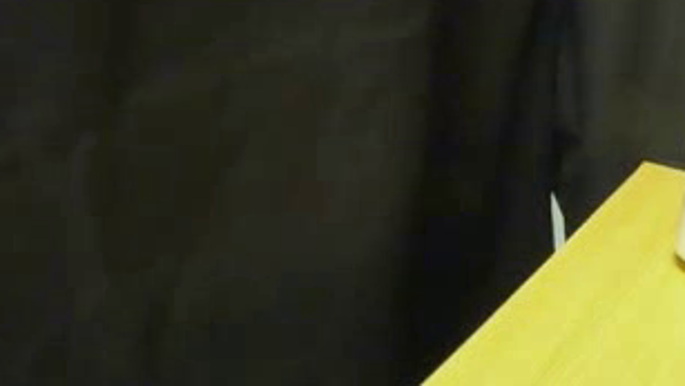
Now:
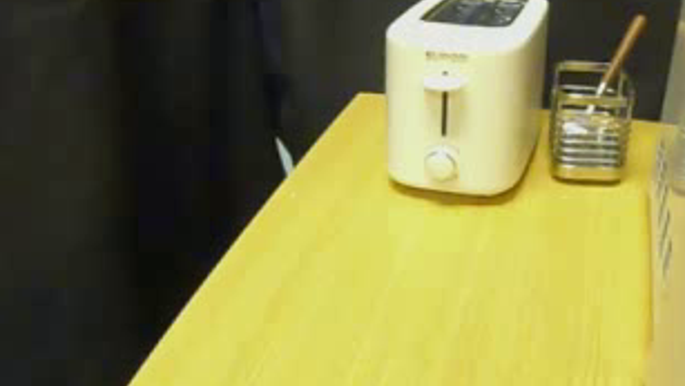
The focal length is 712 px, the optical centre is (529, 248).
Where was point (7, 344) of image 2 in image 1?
[263, 344]
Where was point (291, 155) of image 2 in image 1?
[565, 212]
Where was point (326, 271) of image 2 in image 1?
[608, 336]
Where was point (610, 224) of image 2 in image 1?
out of view
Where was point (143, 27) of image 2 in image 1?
[455, 64]
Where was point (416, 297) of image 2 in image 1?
out of view
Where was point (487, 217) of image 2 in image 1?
out of view
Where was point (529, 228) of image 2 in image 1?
out of view
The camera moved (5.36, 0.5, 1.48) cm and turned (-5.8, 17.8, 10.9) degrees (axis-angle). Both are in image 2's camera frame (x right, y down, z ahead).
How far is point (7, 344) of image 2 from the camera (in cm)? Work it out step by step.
Same point in image 1: (263, 344)
Lens distortion: too large to triangulate
Depth by eye ~ 43.9 cm
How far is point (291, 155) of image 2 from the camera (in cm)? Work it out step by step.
Same point in image 1: (565, 212)
Lens distortion: too large to triangulate
Depth by eye ~ 89.8 cm
